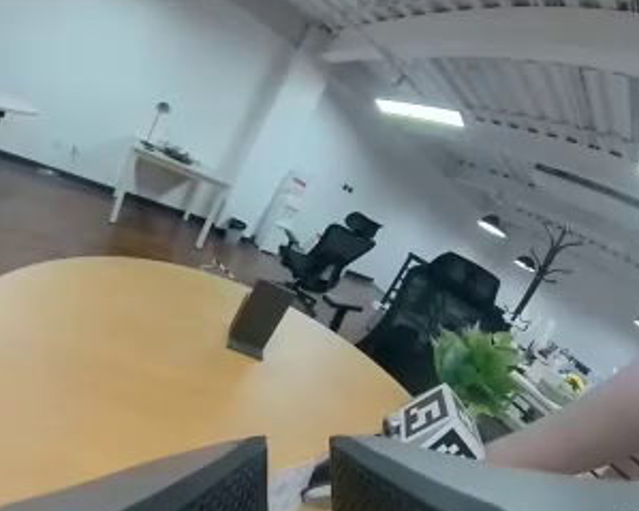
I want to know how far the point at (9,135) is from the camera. Approximately 243.4 centimeters.
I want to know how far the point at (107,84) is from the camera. Approximately 281.3 centimeters.
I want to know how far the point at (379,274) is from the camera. Approximately 588.3 centimeters.
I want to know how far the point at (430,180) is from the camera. Approximately 569.2 centimeters.
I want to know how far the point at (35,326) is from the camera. Approximately 38.4 centimeters.
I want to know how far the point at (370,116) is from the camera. Approximately 480.7 centimeters.
